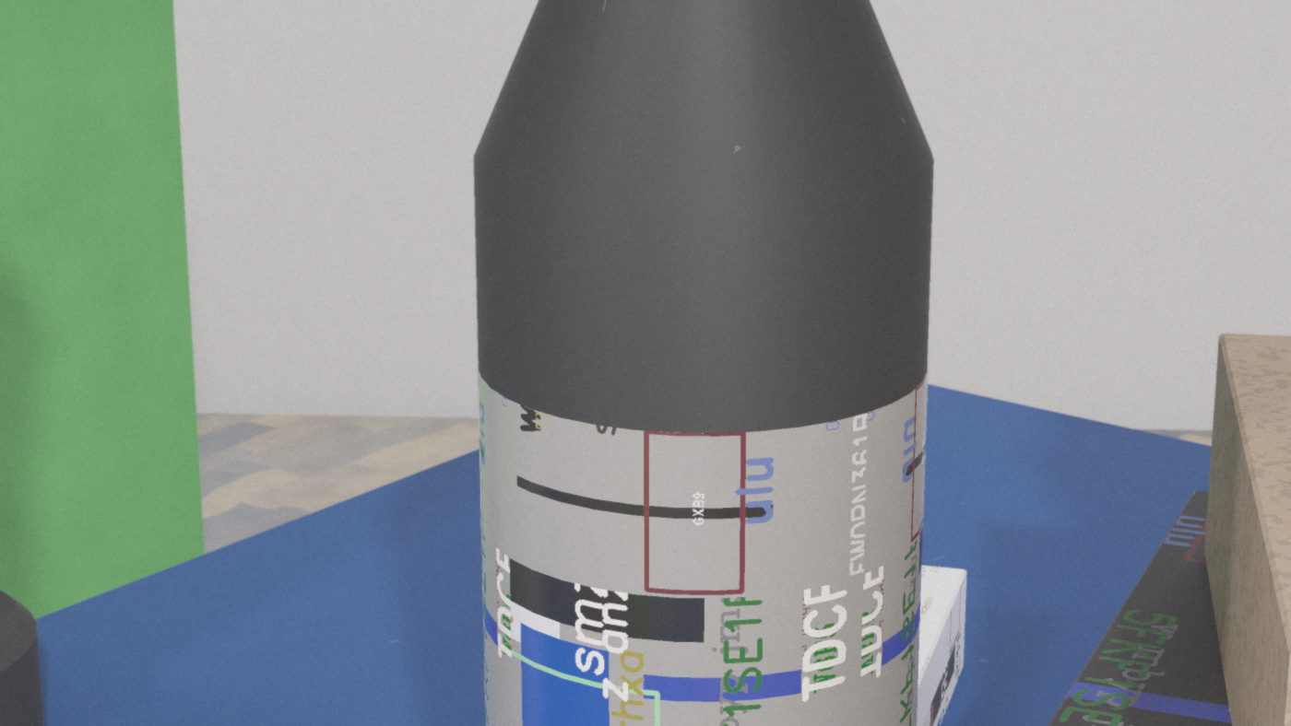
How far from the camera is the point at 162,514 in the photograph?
46.93 inches

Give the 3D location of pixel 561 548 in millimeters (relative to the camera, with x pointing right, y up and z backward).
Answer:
(-14, -30, -412)

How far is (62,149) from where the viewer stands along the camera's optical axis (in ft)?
3.630

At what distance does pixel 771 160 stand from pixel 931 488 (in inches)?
17.13

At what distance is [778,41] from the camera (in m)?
0.392

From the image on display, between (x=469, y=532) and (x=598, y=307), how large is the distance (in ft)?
1.274

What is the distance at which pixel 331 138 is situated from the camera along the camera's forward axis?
3020 mm

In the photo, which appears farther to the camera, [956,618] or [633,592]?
[956,618]

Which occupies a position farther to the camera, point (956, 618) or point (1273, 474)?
point (956, 618)

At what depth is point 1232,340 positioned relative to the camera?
0.527 metres

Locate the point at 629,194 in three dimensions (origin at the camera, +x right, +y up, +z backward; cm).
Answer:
(-0.2, 2.6, -38.9)

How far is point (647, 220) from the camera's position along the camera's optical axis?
389 millimetres

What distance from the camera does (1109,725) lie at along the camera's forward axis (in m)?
0.466

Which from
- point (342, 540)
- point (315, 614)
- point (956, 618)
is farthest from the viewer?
point (342, 540)

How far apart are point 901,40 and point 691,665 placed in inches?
101.79

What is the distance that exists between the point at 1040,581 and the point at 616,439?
14.18 inches

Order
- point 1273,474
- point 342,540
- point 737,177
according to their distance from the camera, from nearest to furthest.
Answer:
point 737,177 → point 1273,474 → point 342,540

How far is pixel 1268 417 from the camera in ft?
1.569

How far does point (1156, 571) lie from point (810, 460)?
6.31 inches

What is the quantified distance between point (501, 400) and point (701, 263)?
0.047 meters

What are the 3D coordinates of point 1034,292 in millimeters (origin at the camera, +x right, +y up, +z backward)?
(459, 83, -3023)

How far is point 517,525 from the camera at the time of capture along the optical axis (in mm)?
419

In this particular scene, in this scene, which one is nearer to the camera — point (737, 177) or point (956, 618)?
point (737, 177)
